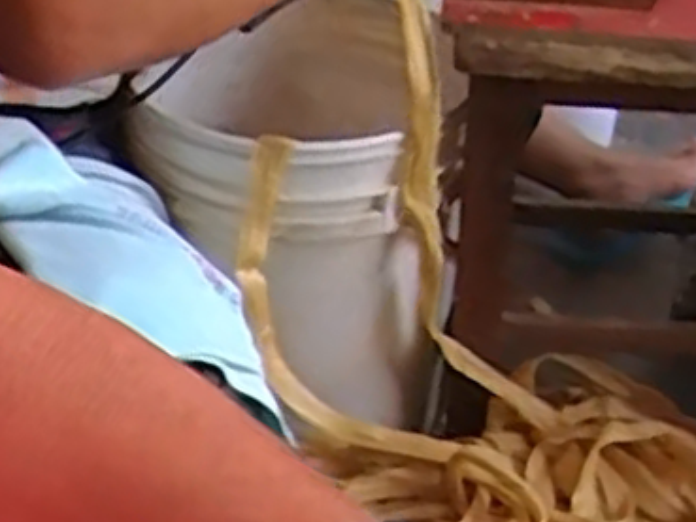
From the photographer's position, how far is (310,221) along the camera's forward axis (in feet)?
2.905

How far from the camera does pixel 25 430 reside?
274 mm

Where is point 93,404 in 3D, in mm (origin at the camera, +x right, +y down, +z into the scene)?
(-59, 33, 275)

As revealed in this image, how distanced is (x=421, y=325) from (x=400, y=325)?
0.018m

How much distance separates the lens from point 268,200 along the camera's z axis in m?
0.867

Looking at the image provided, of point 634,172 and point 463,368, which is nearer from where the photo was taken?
point 463,368

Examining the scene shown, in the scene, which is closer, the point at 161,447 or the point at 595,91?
the point at 161,447

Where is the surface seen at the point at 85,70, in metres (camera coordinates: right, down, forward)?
(-0.153, -0.111, 0.679)

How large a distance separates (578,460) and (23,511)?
0.719m

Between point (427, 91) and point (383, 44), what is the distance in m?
0.309

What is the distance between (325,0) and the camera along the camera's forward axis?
109.8 centimetres

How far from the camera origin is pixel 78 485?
10.57 inches

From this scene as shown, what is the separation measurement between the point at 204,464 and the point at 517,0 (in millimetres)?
690

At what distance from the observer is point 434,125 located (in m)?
0.854

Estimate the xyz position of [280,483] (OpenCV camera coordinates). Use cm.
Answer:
(-1.5, 5.0, 26.6)

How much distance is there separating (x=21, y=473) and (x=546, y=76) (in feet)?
2.096

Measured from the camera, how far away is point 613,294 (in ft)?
4.537

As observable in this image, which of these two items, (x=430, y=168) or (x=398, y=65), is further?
(x=398, y=65)

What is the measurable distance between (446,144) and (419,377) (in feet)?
0.679

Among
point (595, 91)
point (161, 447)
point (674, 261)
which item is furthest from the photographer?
point (674, 261)

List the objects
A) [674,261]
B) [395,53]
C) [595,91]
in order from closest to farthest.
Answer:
[595,91]
[395,53]
[674,261]

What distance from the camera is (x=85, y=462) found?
26.9 cm

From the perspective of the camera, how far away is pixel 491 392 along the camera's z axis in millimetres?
977
